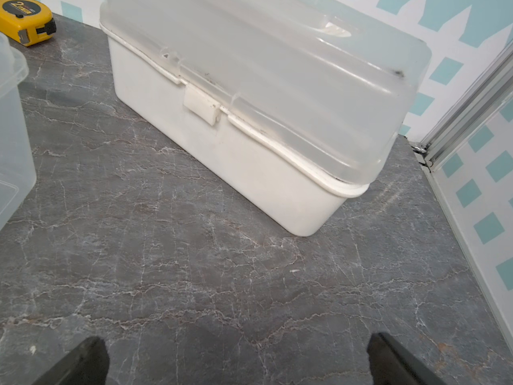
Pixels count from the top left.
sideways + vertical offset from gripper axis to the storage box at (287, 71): Right 33 mm, up 81 mm.
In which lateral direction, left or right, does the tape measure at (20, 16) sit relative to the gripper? Left.
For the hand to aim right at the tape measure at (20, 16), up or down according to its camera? Up.
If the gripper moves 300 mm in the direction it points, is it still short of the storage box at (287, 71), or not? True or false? False.
